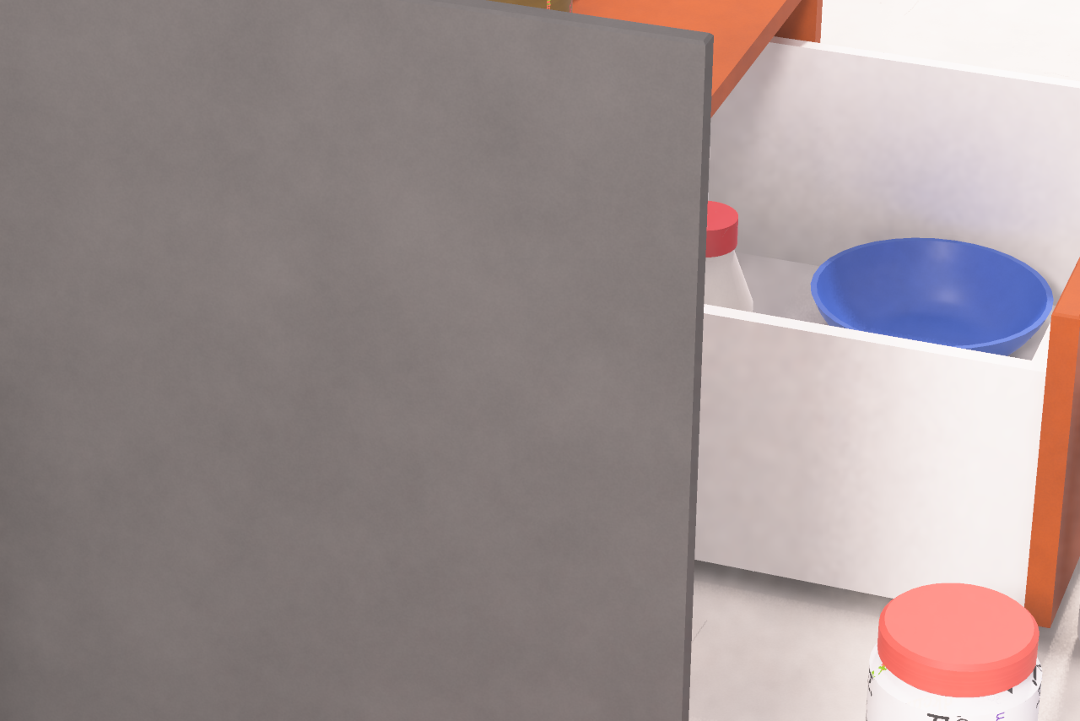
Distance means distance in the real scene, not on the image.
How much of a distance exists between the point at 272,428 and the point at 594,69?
0.174 m

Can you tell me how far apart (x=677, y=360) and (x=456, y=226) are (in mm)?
77

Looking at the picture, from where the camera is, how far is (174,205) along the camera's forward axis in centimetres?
102.5

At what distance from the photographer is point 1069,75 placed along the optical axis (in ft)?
6.471

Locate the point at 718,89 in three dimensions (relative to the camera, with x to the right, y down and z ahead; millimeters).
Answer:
(81, -123, 1521)

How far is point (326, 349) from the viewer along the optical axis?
103.0 centimetres

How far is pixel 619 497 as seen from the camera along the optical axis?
1.018 meters

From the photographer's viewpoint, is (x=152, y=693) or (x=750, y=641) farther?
(x=750, y=641)

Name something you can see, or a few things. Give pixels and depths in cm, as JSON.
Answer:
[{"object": "bowl", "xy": [934, 294], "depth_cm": 167.3}]

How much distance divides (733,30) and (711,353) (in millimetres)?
218

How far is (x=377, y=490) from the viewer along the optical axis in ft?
3.439

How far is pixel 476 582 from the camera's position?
1051 mm

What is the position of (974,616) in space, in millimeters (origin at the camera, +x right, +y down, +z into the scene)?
(165, 97, 1266)

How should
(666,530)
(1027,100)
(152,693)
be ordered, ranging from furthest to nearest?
1. (1027,100)
2. (152,693)
3. (666,530)

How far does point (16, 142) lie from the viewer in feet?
3.394

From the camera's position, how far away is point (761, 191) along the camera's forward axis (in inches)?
67.40

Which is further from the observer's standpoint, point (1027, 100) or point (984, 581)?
point (1027, 100)

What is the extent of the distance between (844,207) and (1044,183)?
10.6 cm
